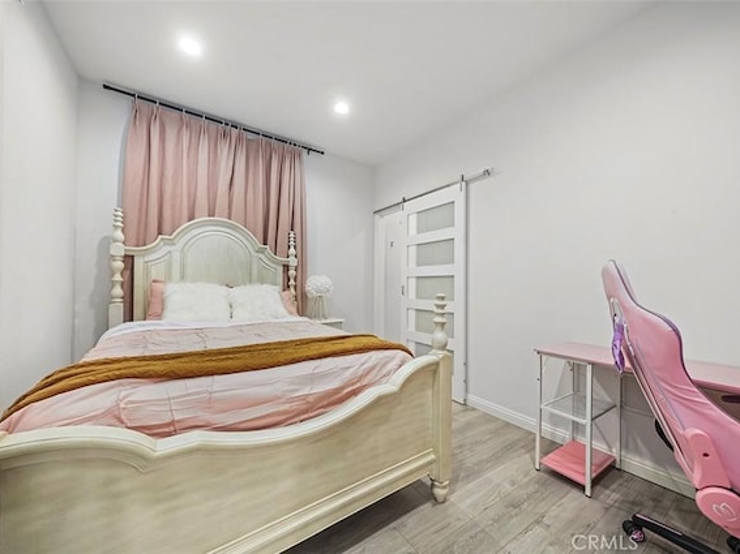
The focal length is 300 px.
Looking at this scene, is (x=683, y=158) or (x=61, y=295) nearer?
(x=683, y=158)

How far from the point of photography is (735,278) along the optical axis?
1.47 meters

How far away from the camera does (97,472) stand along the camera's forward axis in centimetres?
79

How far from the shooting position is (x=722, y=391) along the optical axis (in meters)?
1.22

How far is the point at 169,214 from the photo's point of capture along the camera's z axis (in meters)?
2.77

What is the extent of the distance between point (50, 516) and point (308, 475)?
0.70m

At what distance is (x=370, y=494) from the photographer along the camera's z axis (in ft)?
4.28

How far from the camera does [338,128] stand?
316 centimetres

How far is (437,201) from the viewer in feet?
10.1

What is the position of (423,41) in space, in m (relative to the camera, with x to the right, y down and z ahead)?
(0.36, -1.56, 2.01)

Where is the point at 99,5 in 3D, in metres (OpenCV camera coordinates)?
(-1.58, -1.59, 1.80)

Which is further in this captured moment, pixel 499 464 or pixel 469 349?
pixel 469 349

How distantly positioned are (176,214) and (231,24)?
1.63 metres

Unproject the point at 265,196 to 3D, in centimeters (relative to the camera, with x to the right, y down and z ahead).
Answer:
(-112, -87, 329)

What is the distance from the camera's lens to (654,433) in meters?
1.69

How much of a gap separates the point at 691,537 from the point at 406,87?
3070 millimetres

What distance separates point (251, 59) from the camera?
7.21 feet

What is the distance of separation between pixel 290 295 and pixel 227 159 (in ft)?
4.82

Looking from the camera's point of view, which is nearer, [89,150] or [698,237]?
[698,237]

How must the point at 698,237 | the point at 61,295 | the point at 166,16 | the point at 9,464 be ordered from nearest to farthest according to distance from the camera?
the point at 9,464 → the point at 698,237 → the point at 166,16 → the point at 61,295

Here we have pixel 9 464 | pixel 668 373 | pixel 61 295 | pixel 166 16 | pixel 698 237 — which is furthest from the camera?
pixel 61 295

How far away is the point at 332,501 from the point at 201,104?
3.21 meters

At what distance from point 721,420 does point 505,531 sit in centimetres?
96
